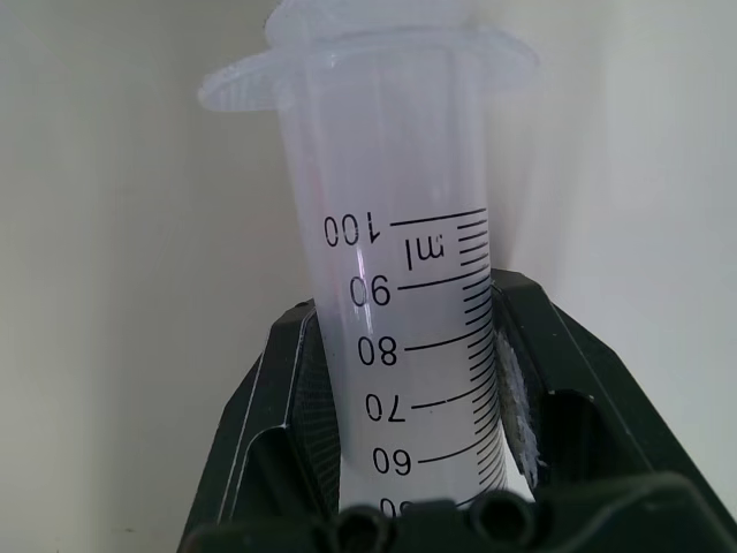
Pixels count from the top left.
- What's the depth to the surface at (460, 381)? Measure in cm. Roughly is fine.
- 8 cm
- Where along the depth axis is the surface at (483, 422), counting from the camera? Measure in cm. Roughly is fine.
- 8 cm
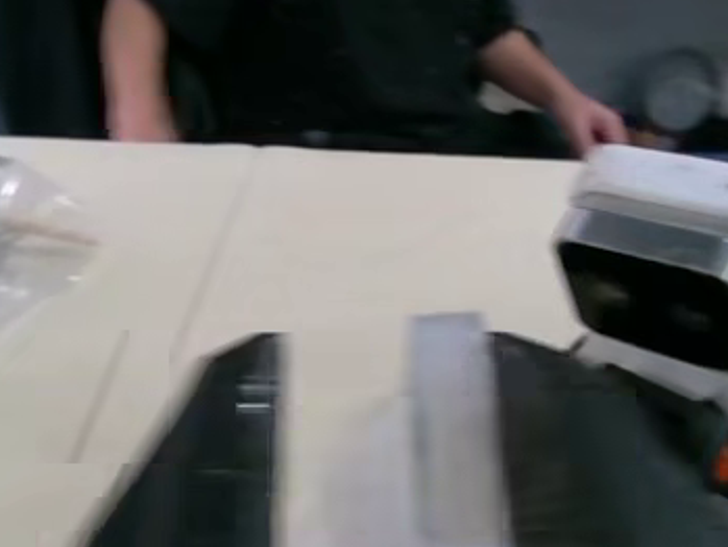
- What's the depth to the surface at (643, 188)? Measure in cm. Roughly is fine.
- 20 cm
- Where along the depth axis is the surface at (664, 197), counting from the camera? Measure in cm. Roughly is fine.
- 19 cm
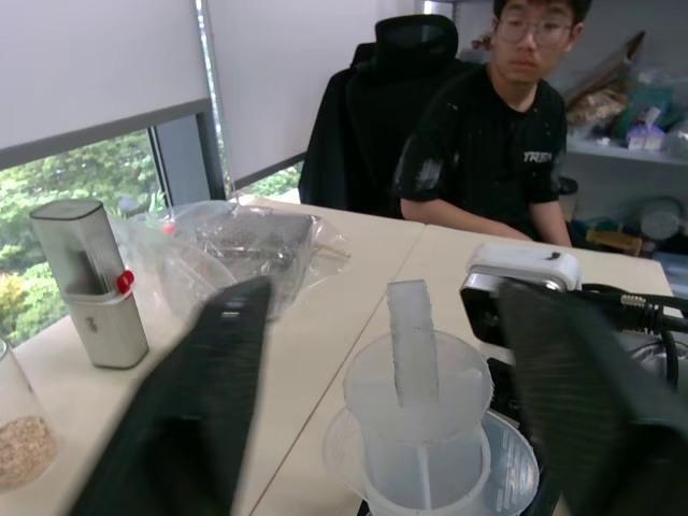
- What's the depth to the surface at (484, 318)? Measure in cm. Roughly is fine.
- 20 cm
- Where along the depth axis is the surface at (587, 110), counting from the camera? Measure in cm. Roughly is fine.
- 140 cm
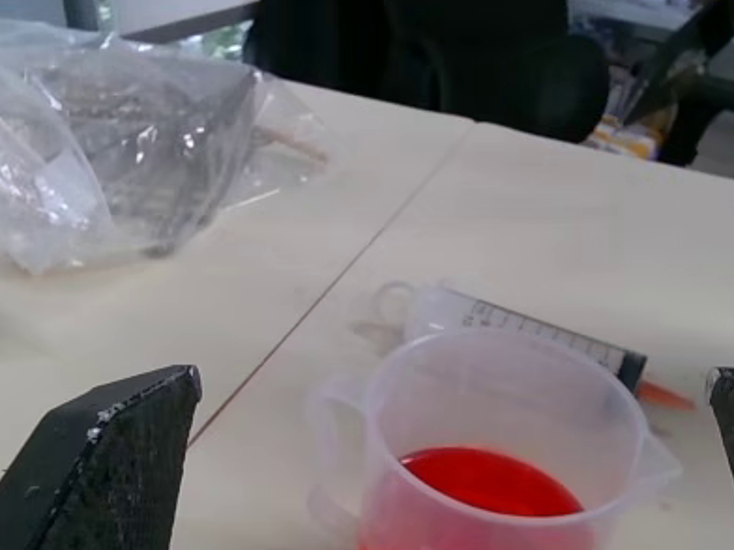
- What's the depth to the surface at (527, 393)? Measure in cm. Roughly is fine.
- 28 cm
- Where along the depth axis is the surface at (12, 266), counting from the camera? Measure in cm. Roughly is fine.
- 45 cm
